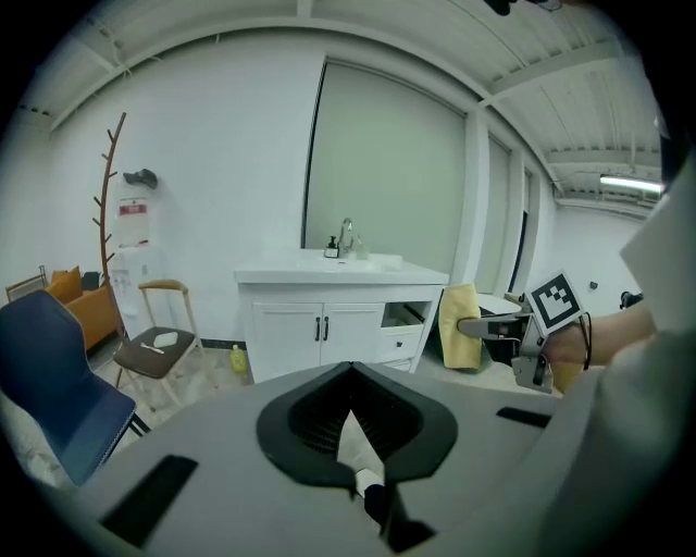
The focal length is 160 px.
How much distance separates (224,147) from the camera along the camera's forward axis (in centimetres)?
74.0

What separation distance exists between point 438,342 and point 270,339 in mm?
1300

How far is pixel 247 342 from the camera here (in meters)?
0.64

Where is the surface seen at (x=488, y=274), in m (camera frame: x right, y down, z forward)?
(1.926, -0.069, 1.843)

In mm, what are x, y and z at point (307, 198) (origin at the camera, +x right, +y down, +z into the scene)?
(-293, -585, 1092)

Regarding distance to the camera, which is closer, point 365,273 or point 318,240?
point 365,273

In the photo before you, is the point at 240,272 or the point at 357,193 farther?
the point at 357,193

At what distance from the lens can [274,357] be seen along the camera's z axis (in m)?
0.70

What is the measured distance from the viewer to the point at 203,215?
82.8 cm

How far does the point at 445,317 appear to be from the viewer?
26.8 centimetres

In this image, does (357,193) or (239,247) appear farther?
(357,193)

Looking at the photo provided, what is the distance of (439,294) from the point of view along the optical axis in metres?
0.85

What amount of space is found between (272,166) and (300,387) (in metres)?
1.20

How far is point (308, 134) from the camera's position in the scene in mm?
866

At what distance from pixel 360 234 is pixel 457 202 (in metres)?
1.14

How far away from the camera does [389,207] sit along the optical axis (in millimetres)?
1257

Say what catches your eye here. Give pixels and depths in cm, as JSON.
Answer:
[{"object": "cloth", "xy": [460, 305], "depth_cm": 25.2}, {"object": "cabinet", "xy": [326, 332], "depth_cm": 72.9}]

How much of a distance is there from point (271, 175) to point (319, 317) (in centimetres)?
92.1
